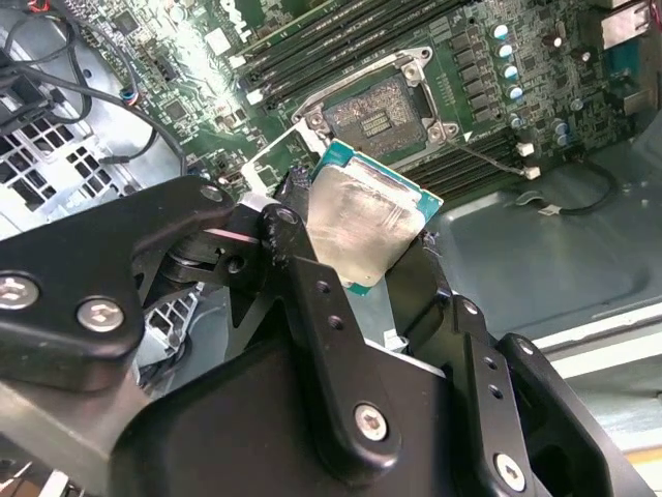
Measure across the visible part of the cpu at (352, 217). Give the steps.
Physical size ≈ 4.1 cm
Endpoints: (309, 192), (405, 249)
Size in pixels = sqrt((405 - 309)^2 + (249 - 192)^2) = 112 px
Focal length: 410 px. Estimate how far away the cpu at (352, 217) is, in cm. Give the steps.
Depth = focal length * physical size / size in pixels = 410 * 4.1 / 112 = 15.0 cm
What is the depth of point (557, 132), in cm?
28.2
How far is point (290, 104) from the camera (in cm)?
28.3
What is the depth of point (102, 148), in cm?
31.8
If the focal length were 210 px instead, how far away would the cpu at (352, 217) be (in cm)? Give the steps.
Depth = focal length * physical size / size in pixels = 210 * 4.1 / 112 = 7.7 cm
